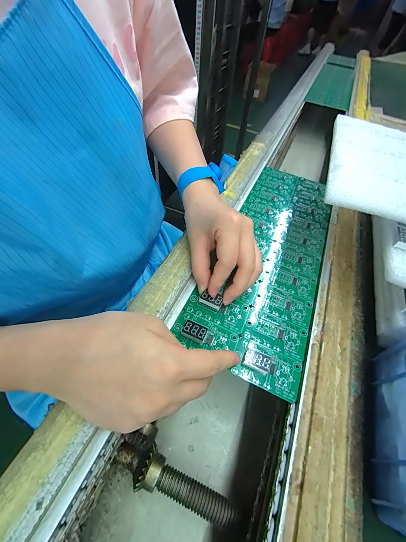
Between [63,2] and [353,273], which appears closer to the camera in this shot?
[63,2]

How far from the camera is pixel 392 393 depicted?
184 millimetres

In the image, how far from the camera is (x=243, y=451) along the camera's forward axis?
266 mm

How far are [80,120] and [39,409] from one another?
0.37 m

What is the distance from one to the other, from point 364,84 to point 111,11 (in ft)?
3.35

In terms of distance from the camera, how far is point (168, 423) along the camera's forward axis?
0.28m

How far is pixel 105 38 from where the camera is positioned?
18.3 cm

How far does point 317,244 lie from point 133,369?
280mm

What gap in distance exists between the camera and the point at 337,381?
207mm

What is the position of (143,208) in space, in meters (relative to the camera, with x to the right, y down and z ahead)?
(-0.070, -0.074, 0.282)

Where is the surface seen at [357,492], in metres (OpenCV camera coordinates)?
(0.105, 0.150, 0.161)

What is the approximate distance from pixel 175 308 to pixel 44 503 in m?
0.16

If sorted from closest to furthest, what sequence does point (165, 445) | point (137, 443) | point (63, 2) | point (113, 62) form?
point (63, 2), point (113, 62), point (137, 443), point (165, 445)

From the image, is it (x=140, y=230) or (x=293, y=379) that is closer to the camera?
(x=293, y=379)

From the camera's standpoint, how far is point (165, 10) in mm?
230

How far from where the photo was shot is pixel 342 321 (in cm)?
24.4

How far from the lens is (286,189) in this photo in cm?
40.5

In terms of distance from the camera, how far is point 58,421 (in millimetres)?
173

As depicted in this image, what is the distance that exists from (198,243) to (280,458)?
198 mm

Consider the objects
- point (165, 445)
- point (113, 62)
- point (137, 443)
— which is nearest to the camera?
point (113, 62)

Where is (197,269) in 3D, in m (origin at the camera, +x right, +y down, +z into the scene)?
(-0.005, -0.002, 0.254)

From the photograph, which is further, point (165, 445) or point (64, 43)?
point (165, 445)

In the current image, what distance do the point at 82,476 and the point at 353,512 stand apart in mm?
181
